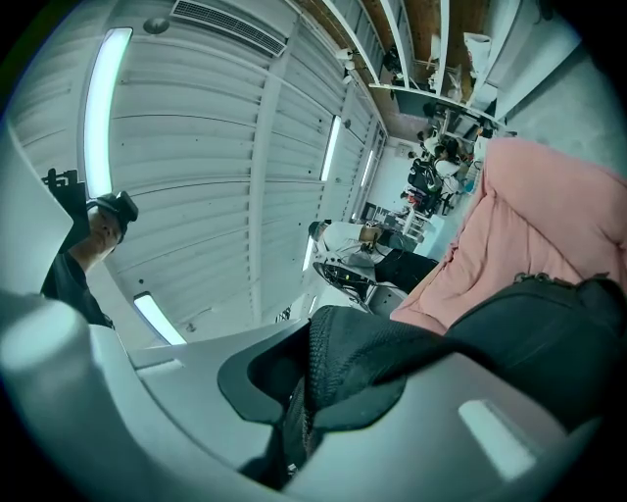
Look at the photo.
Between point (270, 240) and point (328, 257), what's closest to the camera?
point (328, 257)
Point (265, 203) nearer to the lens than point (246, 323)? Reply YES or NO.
YES
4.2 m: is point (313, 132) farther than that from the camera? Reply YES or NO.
NO
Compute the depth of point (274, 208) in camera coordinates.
2.63 m
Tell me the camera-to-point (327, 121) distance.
2.52 m
